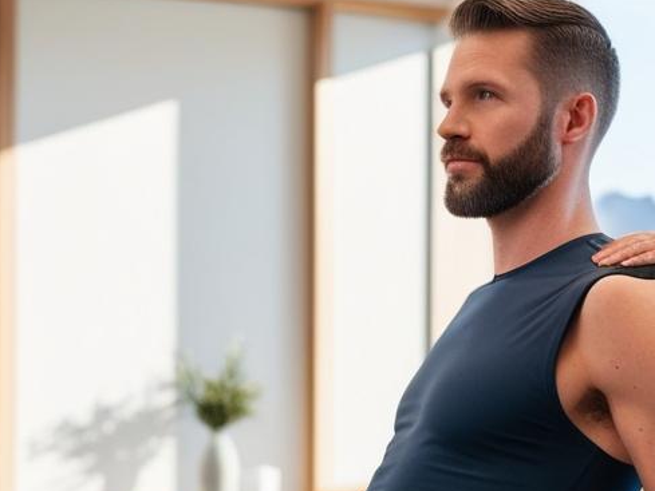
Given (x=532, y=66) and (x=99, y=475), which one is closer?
(x=532, y=66)

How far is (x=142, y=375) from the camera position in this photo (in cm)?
518

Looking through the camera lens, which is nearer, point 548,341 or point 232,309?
point 548,341

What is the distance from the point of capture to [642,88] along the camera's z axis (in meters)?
5.05

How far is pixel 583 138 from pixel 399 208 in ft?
12.1

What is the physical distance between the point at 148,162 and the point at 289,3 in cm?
66

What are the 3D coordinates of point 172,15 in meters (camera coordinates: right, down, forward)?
(-0.45, -0.67, 5.28)

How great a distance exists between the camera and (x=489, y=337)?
171 centimetres

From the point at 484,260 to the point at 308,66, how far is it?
79 centimetres

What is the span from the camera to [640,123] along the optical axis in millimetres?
5045

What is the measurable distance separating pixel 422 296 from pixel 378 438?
1.50ft

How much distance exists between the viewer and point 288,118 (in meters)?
5.43

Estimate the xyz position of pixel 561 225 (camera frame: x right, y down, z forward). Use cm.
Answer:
(24, -2, 181)

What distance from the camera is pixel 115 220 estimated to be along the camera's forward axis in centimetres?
517

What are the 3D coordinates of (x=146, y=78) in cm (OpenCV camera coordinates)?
(-52, -48, 524)

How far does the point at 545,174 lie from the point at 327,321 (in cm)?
359

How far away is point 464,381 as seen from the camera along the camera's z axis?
66.8 inches

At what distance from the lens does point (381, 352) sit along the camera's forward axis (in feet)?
17.9

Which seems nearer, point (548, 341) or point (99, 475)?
point (548, 341)

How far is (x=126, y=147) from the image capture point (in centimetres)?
521

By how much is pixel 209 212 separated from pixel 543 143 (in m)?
3.56
